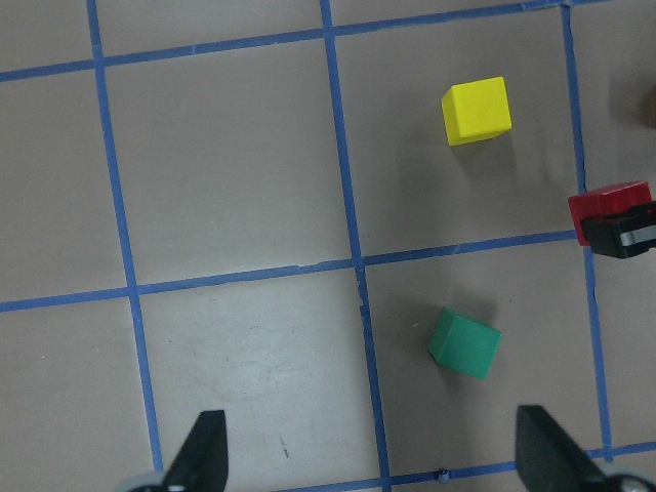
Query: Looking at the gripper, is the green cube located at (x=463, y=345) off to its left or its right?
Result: right
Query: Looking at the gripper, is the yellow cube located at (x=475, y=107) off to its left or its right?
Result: right
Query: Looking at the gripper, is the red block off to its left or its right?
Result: right
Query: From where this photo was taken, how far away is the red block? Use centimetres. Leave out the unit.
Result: 36.5
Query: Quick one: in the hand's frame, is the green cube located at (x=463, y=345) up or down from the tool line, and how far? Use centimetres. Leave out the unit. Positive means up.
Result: -6.9
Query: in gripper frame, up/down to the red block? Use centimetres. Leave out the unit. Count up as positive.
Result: 7.0
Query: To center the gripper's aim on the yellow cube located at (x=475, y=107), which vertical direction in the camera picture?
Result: up
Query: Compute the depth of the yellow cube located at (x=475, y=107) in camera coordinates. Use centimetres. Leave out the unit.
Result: 44.5
